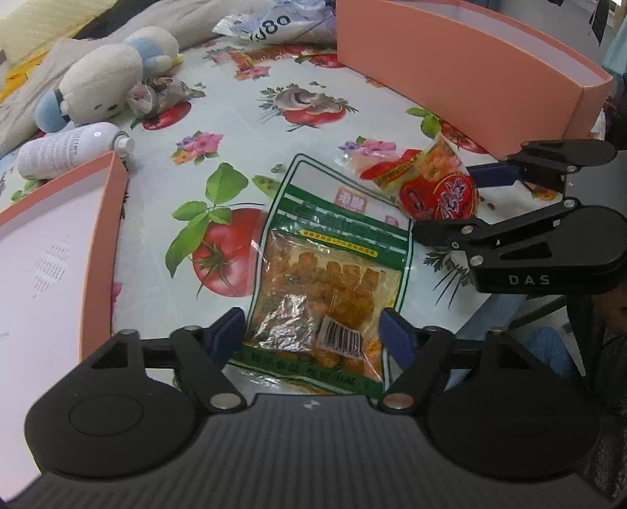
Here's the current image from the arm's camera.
Is the surface at (136, 268) or the surface at (375, 67) the nearer one?
Answer:
surface at (136, 268)
i need the depth for the surface at (466, 322)
[centimetres] Digits only.
Answer:
15.8
Depth of the surface at (352, 194) from the viewer, in centimetres? Digits only.
Answer:
20.2
Where along the depth axis is the surface at (354, 400), counting from the camera, in centimetres? Digits only.
Answer:
6.1
